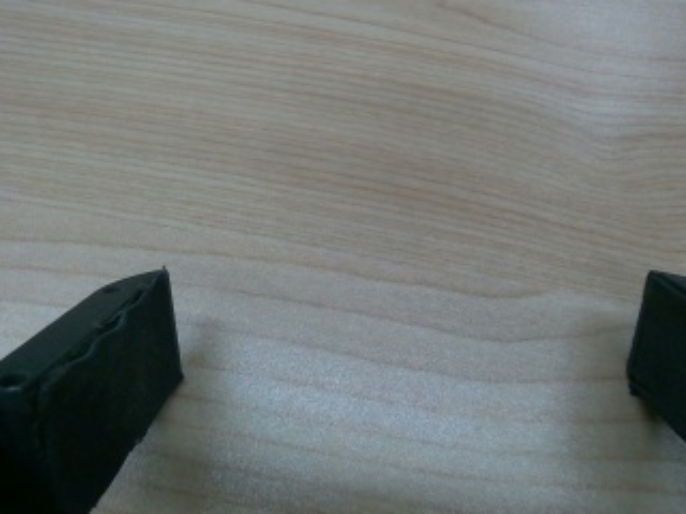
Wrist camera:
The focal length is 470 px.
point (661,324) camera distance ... 74 millimeters.
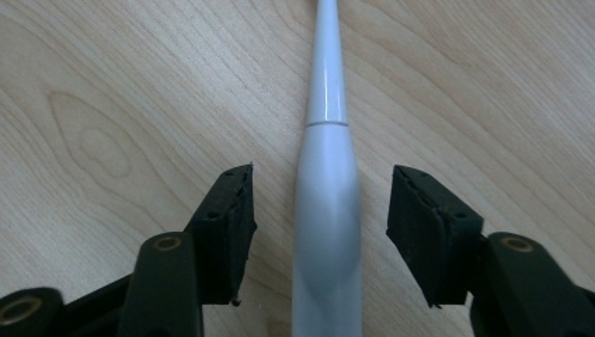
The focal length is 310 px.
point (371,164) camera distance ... 127 millimeters.
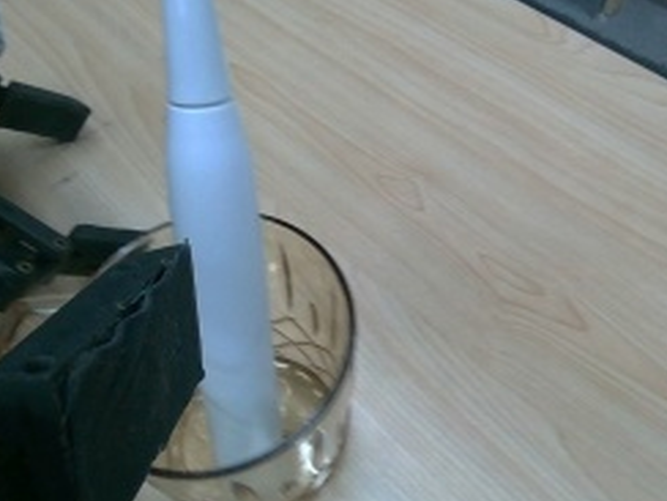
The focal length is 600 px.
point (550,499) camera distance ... 229 millimeters.
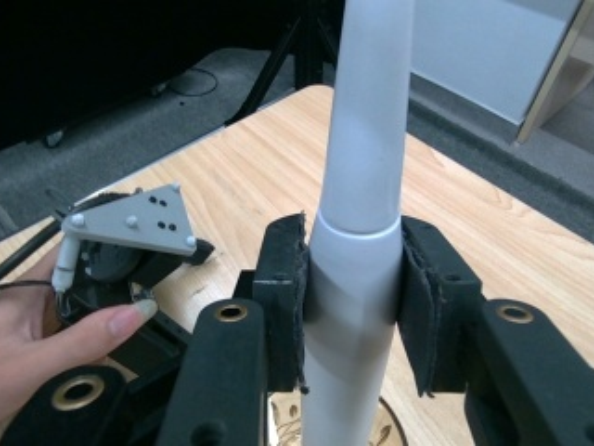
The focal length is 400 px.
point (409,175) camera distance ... 430 millimeters.
